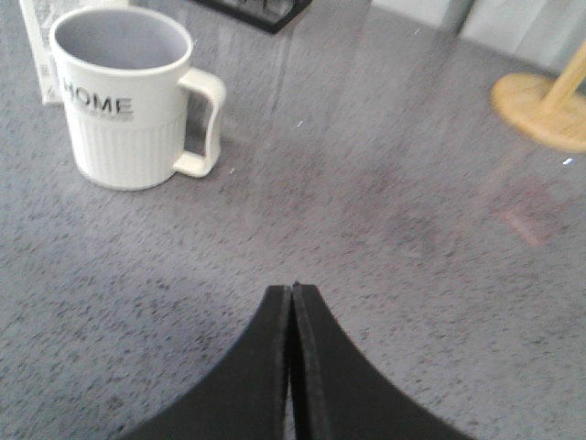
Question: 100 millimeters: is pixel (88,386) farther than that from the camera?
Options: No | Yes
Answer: Yes

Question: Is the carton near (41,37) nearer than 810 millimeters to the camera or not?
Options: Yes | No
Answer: Yes

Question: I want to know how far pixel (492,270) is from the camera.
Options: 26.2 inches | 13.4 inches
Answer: 13.4 inches

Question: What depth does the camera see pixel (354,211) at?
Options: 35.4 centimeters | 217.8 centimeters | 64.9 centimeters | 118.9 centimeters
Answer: 35.4 centimeters

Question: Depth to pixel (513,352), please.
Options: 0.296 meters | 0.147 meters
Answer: 0.296 meters

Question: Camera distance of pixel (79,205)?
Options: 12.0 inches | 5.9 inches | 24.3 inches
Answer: 12.0 inches

